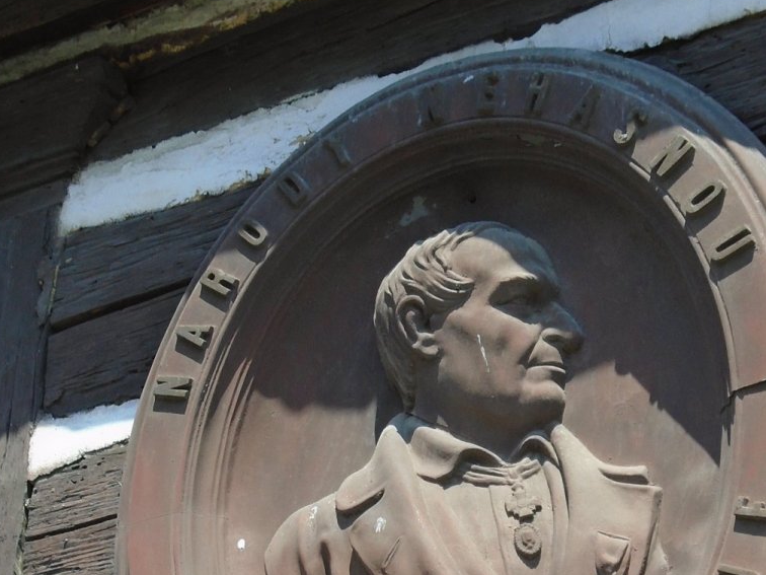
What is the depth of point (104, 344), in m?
4.62
